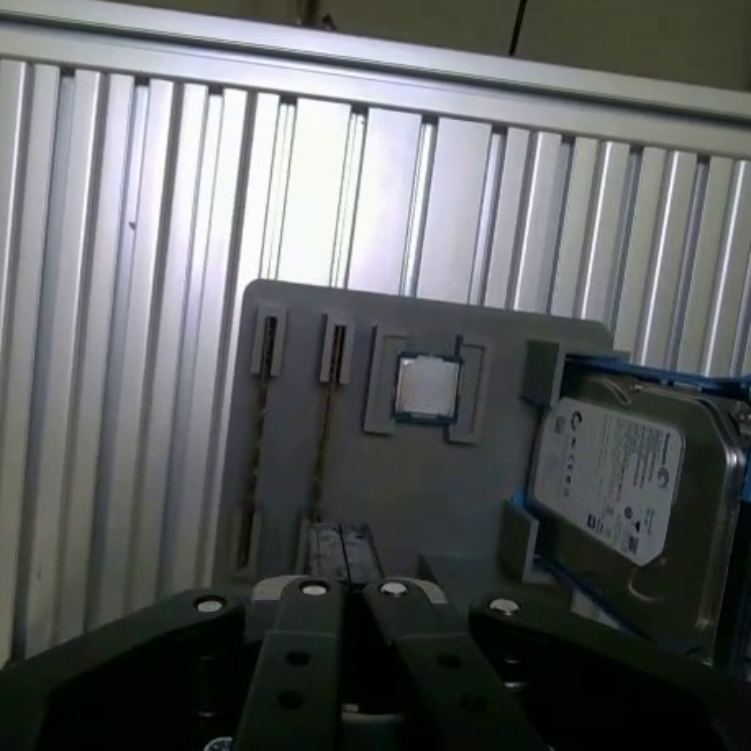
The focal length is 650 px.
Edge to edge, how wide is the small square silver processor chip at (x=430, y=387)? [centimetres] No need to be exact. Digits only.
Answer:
3
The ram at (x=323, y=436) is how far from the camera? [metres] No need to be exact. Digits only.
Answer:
0.36
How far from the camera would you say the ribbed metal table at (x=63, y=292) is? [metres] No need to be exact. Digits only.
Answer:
0.36
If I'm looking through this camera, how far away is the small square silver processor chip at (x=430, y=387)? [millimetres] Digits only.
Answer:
349
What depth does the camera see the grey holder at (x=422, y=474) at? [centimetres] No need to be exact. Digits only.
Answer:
36
